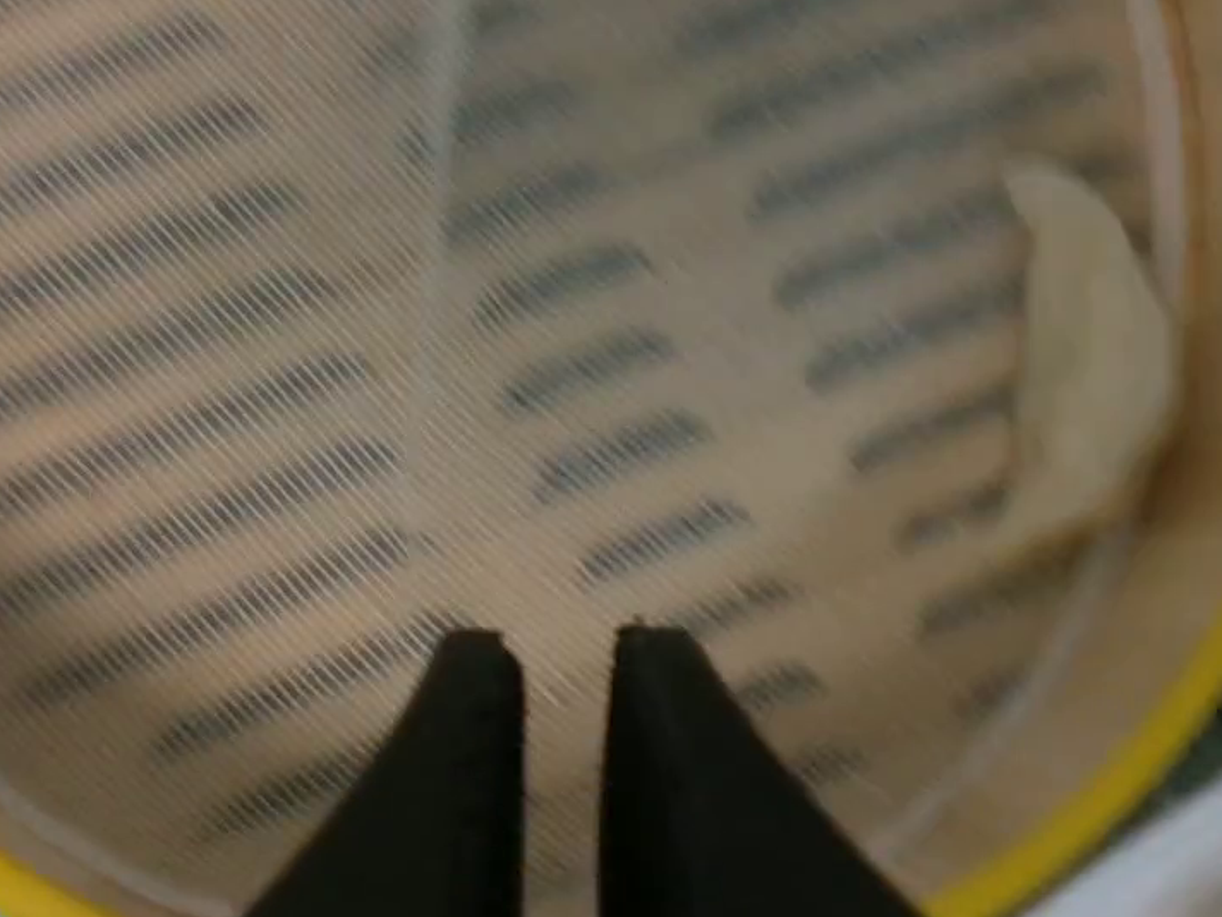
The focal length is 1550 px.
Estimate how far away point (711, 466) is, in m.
0.242
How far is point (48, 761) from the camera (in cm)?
22.6
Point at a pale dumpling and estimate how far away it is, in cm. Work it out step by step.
Position in the image: (1080, 358)
Opposite edges: (1073, 537), (1097, 194)
Span in the image = √((1097 − 1073)² + (537 − 194)²) = 344 px
Actual span ≈ 5.5 cm
Distance from the camera = focal length × actual span ÷ span in the image = 1550 × 5.5 ÷ 344 = 24.8 cm
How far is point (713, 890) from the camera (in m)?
0.079
